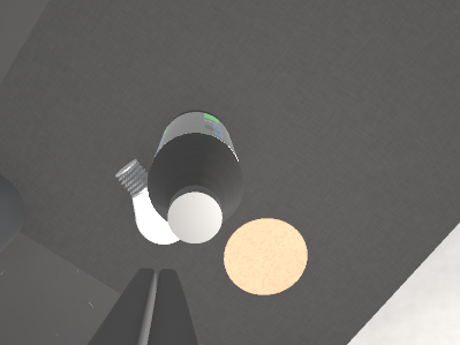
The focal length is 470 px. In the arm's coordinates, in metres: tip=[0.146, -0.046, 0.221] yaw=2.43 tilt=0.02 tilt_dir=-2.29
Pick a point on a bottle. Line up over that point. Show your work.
Bottle: pixel (195, 170)
Where the gripper would land: (176, 172)
Error right in the image: about 0.011 m
Error up in the image: about 0.003 m
Image right, in the arm's axes = (cos(yaw), sin(yaw)) = (cos(2.43), sin(2.43)) = (-0.757, 0.653)
Image up, in the arm's axes = (-sin(yaw), cos(yaw)) = (-0.653, -0.757)
Move = error right * image right + error up * image up = 0.011 * (-0.757, 0.653) + 0.003 * (-0.653, -0.757) = (-0.010, 0.005) m
New position = tip + move = (0.146, -0.046) + (-0.010, 0.005) = (0.136, -0.041) m
Length of the move = sqrt((-0.010)^2 + 0.005^2) = 0.011 m
Lined up before the move (within 0.02 m)? 0.011 < 0.02, so yes
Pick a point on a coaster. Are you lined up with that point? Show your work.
Coaster: pixel (265, 255)
Where the gripper would land: (176, 172)
Error right in the image: about 0.088 m
Error up in the image: about -0.128 m
Image right, in the arm's axes = (cos(yaw), sin(yaw)) = (cos(2.43), sin(2.43)) = (-0.757, 0.653)
Image up, in the arm's axes = (-sin(yaw), cos(yaw)) = (-0.653, -0.757)
Move = error right * image right + error up * image up = 0.088 * (-0.757, 0.653) + (-0.128) * (-0.653, -0.757) = (0.017, 0.154) m
New position = tip + move = (0.146, -0.046) + (0.017, 0.154) = (0.163, 0.108) m
Length of the move = sqrt(0.017^2 + 0.154^2) = 0.155 m
Lined up (within 0.02 m)? 0.155 >= 0.02, so no
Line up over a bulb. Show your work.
Bulb: pixel (143, 205)
Where the gripper would land: (176, 172)
Error right in the image: about -0.033 m
Error up in the image: about -0.066 m
Image right, in the arm's axes = (cos(yaw), sin(yaw)) = (cos(2.43), sin(2.43)) = (-0.757, 0.653)
Image up, in the arm's axes = (-sin(yaw), cos(yaw)) = (-0.653, -0.757)
Move = error right * image right + error up * image up = -0.033 * (-0.757, 0.653) + (-0.066) * (-0.653, -0.757) = (0.068, 0.028) m
New position = tip + move = (0.146, -0.046) + (0.068, 0.028) = (0.214, -0.018) m
Length of the move = sqrt(0.068^2 + 0.028^2) = 0.074 m
Lined up before the move (within 0.02 m)? 0.074 >= 0.02, so no
